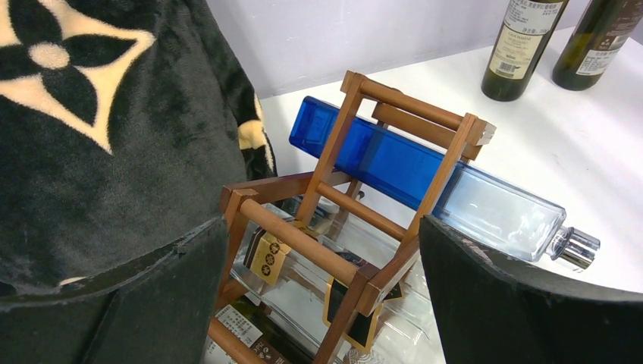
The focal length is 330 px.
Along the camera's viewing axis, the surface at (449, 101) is 60.4 cm out.
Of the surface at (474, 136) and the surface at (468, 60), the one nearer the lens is the surface at (474, 136).
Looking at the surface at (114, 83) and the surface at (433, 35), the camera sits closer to the surface at (114, 83).
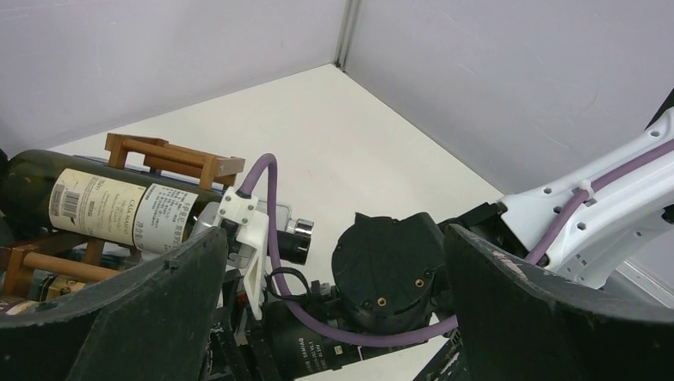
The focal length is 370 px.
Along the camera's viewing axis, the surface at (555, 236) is 25.5 cm out.
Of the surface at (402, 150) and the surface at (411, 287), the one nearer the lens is the surface at (411, 287).
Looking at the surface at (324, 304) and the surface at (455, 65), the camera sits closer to the surface at (324, 304).
